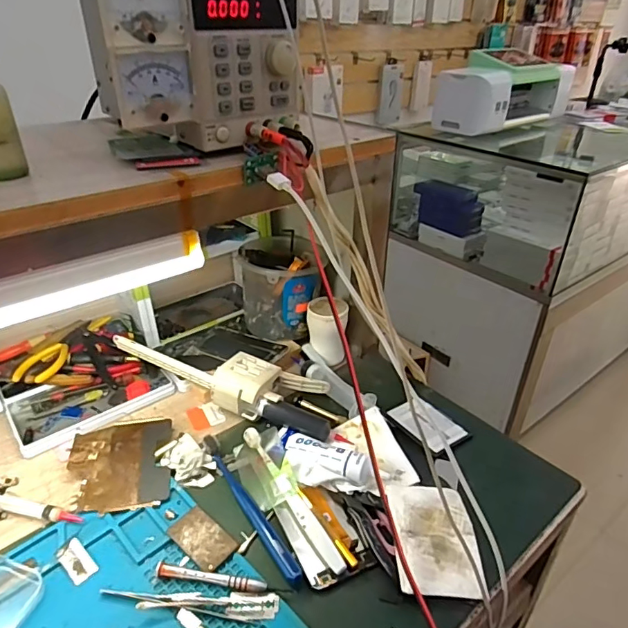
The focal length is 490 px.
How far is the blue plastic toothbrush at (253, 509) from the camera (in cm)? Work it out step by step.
Edge pixels: (206, 439), (300, 584)
Real size parallel to the image plane ≈ 16.9 cm
Apparent size = √((300 - 206)² + (584 - 439)²) = 173 px
Distance = focal length · real size / apparent size = 490 · 16.9 / 173 = 47.9 cm
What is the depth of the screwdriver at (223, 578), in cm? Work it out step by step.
Edge pixels: (156, 569), (278, 590)
Real size parallel to the image plane ≈ 10.5 cm
Apparent size = √((278 - 156)² + (590 - 569)²) = 124 px
Distance = focal length · real size / apparent size = 490 · 10.5 / 124 = 41.5 cm
